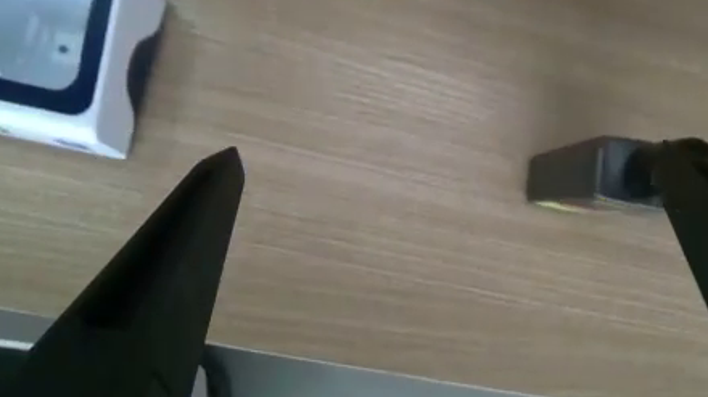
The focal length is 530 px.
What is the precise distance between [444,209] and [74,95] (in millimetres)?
224

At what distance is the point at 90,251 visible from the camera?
334mm

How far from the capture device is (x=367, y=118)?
0.350 metres

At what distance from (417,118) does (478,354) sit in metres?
0.163

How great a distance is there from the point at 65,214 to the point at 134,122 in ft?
0.225

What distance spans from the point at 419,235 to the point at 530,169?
90 mm

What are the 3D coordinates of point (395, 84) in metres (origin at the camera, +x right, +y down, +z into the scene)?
(0.028, -0.077, 0.353)

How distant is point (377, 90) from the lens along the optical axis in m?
0.352

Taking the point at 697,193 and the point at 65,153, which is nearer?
the point at 697,193

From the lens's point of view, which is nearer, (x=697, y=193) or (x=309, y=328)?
(x=697, y=193)

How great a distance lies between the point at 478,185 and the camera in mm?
351

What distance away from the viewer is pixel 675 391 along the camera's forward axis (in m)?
0.351

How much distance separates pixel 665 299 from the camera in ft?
1.162

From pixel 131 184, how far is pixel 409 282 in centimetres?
18.5

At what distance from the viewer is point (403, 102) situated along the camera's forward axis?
0.352 m

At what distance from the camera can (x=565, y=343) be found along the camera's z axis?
0.348 meters

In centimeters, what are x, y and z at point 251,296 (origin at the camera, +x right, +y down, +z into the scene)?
(-6.3, 6.1, 33.7)

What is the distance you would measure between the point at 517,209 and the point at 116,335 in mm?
311

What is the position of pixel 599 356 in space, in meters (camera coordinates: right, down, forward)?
(0.169, 0.109, 0.349)

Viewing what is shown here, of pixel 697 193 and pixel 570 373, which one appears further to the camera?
pixel 570 373

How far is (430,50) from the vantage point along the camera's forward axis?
0.356 meters
